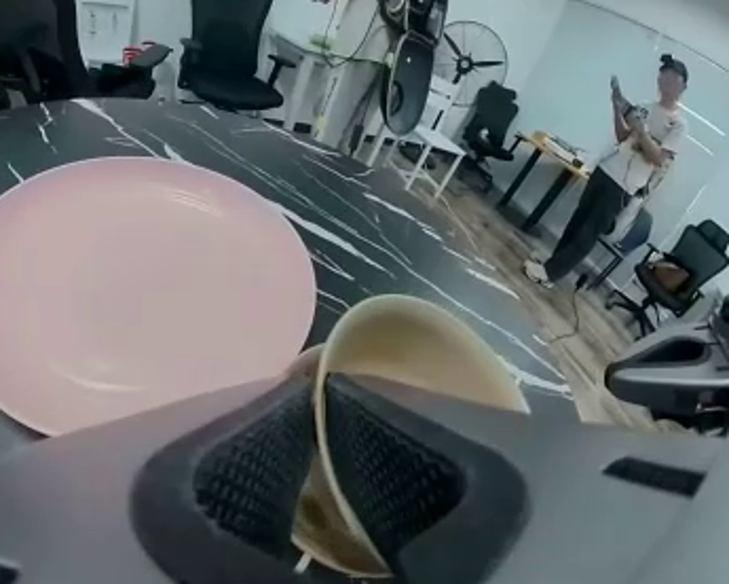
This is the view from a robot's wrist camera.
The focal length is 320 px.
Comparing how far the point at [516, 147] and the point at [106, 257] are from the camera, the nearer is the point at [106, 257].
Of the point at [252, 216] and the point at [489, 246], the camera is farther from the point at [489, 246].
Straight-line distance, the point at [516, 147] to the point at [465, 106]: 0.74 meters.
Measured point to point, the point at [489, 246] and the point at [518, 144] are 1.72 meters apart.
